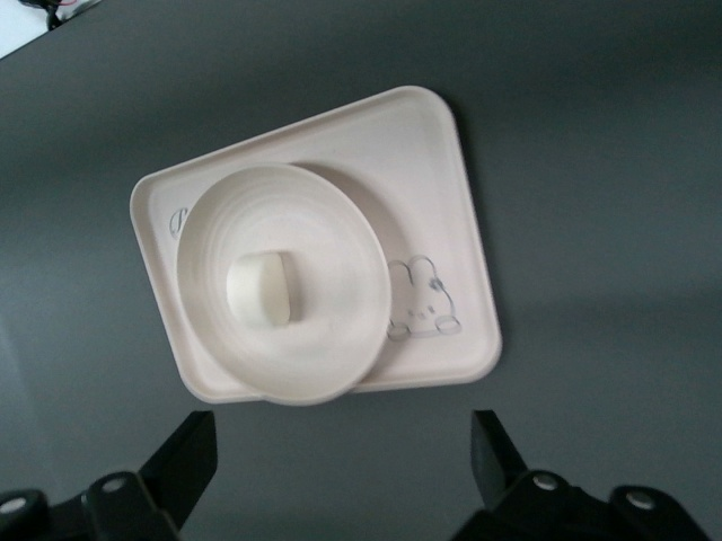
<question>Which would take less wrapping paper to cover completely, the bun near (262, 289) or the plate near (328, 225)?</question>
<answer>the bun</answer>
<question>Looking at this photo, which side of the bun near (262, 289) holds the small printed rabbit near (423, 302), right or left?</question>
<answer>right</answer>
